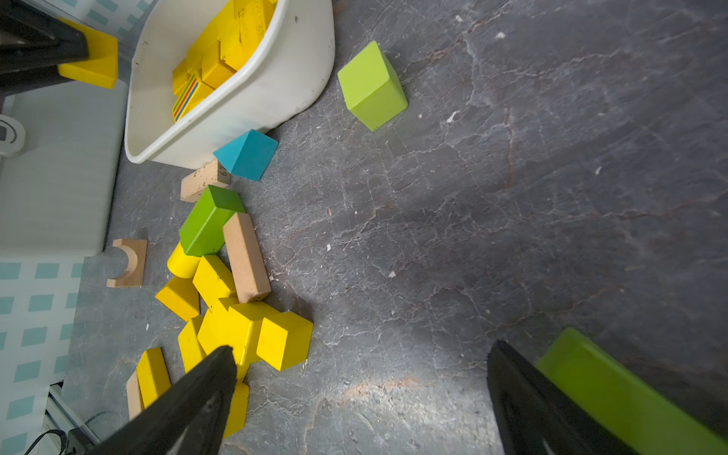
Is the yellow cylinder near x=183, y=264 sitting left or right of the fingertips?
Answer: left
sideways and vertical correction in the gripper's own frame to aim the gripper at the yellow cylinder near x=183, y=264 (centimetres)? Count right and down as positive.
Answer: (-17.2, 6.0)
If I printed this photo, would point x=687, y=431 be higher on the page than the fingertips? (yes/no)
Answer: No.
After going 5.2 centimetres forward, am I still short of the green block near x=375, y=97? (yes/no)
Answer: Yes.
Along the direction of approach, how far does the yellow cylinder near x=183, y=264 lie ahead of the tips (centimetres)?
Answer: 14.1
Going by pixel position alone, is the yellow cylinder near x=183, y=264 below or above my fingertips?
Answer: Above.
